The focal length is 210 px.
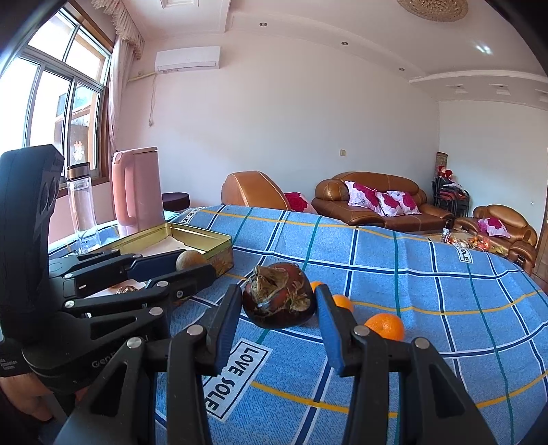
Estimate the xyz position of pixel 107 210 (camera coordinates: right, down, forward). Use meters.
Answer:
(-1.837, -0.276, 1.724)

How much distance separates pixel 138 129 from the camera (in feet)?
6.29

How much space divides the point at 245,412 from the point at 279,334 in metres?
0.10

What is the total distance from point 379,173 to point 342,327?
136.13 inches

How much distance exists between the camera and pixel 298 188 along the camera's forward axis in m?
2.73

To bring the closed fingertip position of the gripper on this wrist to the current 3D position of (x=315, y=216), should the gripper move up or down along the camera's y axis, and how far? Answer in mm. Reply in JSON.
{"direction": "up", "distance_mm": 75}

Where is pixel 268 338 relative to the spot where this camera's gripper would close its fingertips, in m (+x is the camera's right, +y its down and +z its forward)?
(-0.010, 0.076, 0.083)

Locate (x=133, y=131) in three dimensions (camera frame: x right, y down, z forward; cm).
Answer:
(-175.3, -128.3, 190.0)

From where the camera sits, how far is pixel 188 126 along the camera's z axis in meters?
2.10

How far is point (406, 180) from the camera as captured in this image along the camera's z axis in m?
2.88

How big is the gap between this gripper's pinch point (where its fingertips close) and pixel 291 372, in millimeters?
102

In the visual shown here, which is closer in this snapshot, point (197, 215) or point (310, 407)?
point (310, 407)

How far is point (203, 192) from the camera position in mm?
2442

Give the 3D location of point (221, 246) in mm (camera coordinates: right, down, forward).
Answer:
(-87, 18, 325)

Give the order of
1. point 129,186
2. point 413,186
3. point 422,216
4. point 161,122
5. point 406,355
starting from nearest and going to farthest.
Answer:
1. point 406,355
2. point 129,186
3. point 161,122
4. point 422,216
5. point 413,186

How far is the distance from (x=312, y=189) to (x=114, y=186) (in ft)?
8.68

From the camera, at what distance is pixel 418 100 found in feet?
8.84

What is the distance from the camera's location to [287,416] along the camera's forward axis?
12.3 cm

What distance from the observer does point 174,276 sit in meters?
0.12

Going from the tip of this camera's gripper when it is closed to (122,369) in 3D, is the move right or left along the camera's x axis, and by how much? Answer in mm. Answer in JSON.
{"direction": "left", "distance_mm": 56}

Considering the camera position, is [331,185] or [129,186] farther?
[331,185]

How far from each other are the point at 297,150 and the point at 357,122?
1080 mm

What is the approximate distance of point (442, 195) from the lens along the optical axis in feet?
9.32

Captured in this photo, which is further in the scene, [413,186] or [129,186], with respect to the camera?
[413,186]

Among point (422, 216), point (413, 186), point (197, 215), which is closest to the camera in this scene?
point (197, 215)

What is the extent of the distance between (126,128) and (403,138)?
4.21 meters
